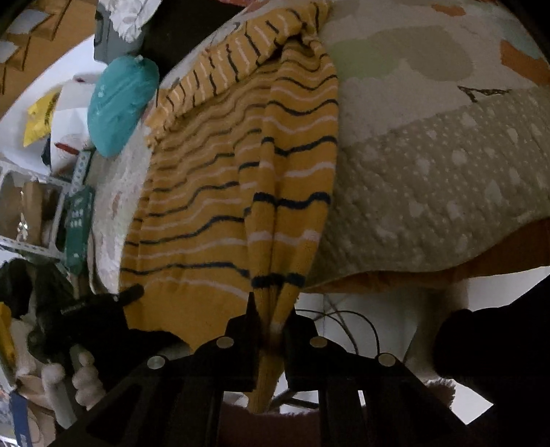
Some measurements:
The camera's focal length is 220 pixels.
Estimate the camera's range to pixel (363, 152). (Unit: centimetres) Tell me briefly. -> In camera coordinates, pixel (363, 152) has a depth of 16.5 cm.
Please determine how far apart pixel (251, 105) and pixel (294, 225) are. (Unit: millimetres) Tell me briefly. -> The distance separating pixel (251, 105) and pixel (294, 225) is roughly 156 mm.
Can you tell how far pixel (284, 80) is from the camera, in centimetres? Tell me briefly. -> Pixel (284, 80) is at a depth of 16.9 cm.
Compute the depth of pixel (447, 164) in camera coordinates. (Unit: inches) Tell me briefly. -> From the lens, pixel (447, 164) is about 4.9 in away.
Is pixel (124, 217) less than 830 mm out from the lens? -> Yes
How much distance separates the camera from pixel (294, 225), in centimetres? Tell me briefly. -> The estimated depth of pixel (294, 225) from the camera is 12.0 cm.
